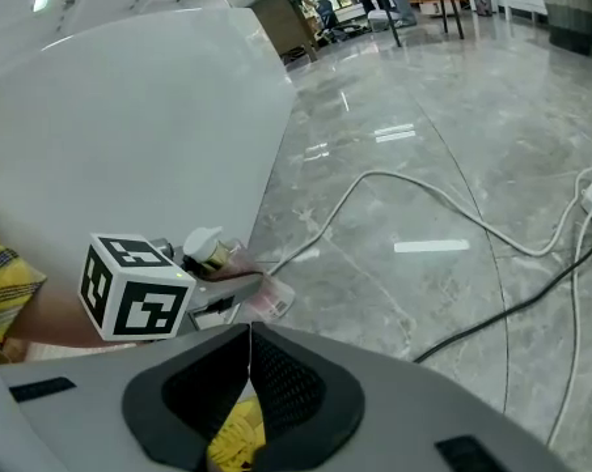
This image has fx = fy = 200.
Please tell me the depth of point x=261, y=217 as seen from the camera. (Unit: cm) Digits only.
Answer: 53.0
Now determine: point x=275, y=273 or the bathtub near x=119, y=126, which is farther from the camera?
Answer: point x=275, y=273
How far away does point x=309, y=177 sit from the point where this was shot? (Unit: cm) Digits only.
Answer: 54.9
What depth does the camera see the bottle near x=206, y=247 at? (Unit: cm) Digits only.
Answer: 20.3
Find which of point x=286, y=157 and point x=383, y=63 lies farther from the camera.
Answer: point x=383, y=63
